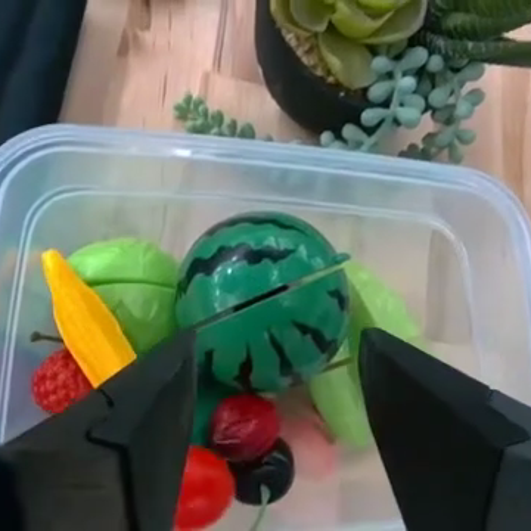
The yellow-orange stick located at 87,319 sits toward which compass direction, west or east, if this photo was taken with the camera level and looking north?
west
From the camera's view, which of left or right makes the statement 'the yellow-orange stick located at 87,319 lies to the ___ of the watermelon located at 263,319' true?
left
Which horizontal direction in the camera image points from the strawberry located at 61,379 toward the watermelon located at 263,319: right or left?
right
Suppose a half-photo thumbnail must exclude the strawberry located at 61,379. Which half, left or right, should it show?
right
